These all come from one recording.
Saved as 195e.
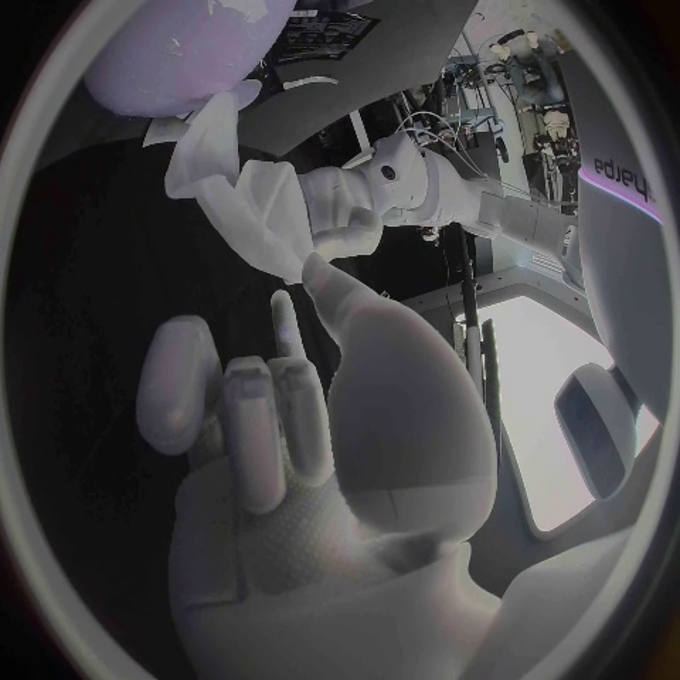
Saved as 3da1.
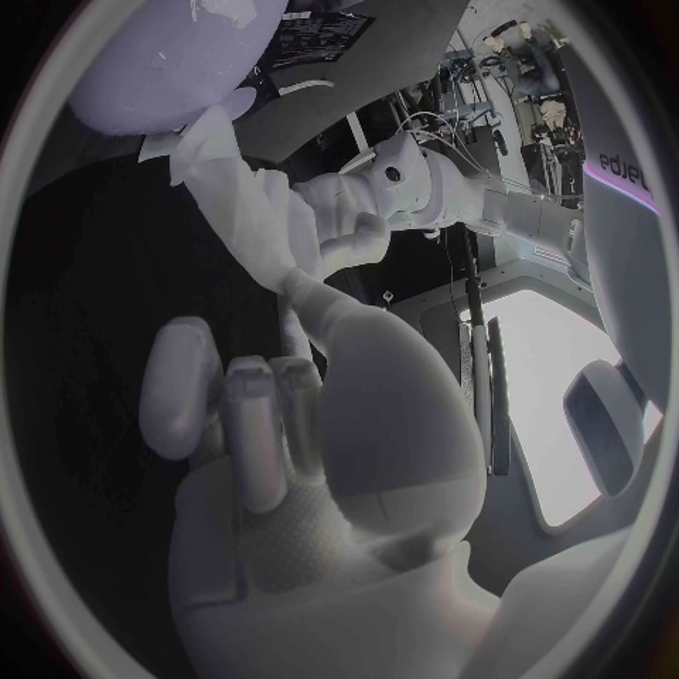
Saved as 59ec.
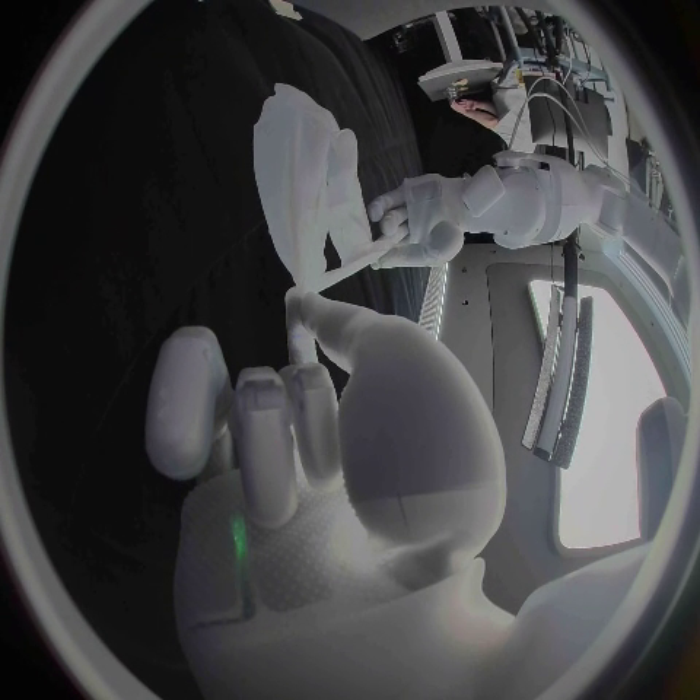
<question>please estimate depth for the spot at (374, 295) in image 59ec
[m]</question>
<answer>approximately 1.03 meters</answer>
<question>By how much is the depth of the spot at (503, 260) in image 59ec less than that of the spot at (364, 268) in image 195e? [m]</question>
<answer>0.90 meters</answer>
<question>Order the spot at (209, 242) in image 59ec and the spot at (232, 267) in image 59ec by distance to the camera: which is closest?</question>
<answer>the spot at (209, 242) in image 59ec</answer>
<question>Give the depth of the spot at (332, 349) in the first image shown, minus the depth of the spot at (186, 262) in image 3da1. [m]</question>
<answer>0.95 meters</answer>
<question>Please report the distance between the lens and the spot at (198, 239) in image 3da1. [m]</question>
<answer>approximately 0.56 meters</answer>
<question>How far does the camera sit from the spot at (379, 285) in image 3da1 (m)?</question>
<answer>approximately 3.00 meters</answer>
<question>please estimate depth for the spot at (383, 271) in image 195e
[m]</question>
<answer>approximately 2.86 meters</answer>
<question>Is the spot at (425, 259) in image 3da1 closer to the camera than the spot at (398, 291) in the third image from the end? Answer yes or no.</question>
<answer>yes</answer>
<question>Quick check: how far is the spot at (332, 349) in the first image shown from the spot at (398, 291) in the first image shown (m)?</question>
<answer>approximately 1.99 meters</answer>
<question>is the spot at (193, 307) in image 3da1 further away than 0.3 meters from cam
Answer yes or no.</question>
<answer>yes</answer>
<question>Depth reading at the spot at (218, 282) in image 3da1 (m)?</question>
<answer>approximately 0.62 meters</answer>
